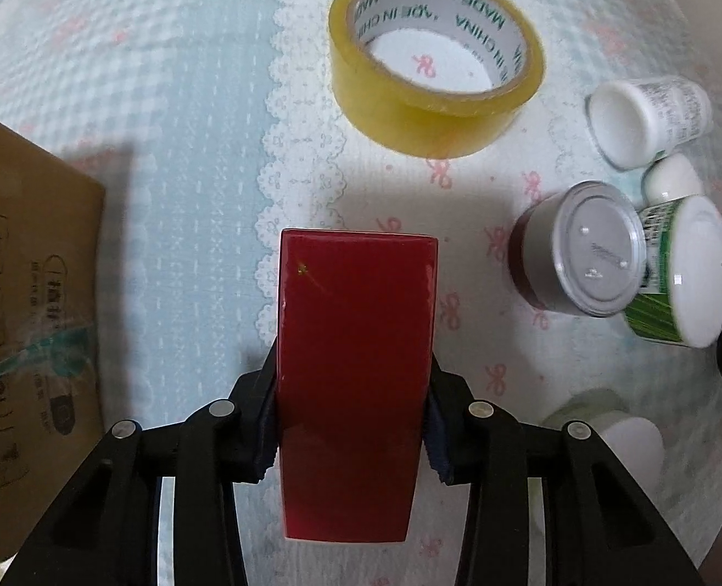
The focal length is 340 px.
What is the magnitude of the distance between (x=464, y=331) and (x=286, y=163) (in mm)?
87

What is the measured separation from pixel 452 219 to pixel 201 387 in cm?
10.8

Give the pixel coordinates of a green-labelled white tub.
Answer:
(682, 271)

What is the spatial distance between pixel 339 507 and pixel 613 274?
0.115 metres

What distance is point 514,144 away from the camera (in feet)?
0.386

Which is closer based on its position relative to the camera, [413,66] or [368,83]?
[368,83]

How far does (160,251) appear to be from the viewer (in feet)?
0.364

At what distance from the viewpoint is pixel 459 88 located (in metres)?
0.119

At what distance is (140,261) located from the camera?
110 millimetres

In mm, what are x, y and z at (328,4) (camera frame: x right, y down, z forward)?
(-15, -138, 119)

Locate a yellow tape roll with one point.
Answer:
(435, 68)

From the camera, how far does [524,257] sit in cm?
11.2

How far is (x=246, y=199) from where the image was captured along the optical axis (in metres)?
0.113

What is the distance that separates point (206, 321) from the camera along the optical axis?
0.111 metres

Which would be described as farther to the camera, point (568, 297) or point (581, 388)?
point (581, 388)

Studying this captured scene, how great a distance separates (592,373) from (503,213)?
76mm

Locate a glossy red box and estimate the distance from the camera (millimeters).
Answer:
(355, 364), 87 millimeters

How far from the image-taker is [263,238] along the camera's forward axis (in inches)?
4.45

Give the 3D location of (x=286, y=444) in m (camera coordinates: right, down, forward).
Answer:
(-0.021, 0.043, 0.088)

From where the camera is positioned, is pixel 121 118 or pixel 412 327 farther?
pixel 121 118

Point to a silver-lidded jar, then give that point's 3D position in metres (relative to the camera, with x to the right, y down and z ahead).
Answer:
(577, 254), at (0.068, -0.011, 0.091)
